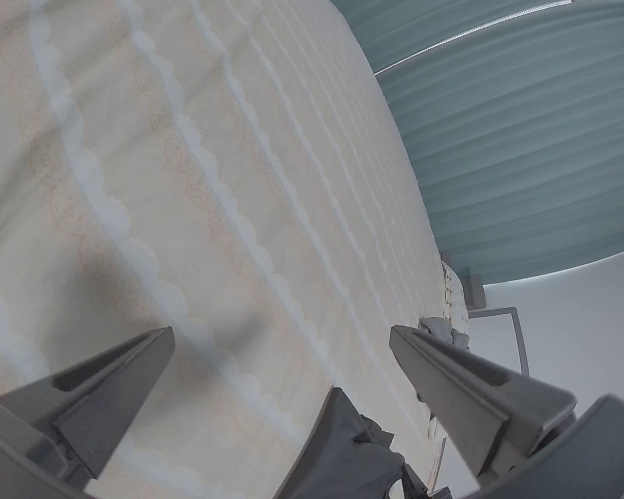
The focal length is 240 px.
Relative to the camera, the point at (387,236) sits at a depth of 478 millimeters.
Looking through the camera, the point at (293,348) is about 201 millimeters away.
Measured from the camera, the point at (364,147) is 472 millimeters away.
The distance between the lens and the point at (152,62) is 110 millimeters.
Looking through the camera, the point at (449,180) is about 1410 millimeters away.
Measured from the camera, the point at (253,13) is 215 millimeters away.
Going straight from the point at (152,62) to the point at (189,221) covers 121 millimeters.
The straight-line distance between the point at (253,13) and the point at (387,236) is 453 millimeters.
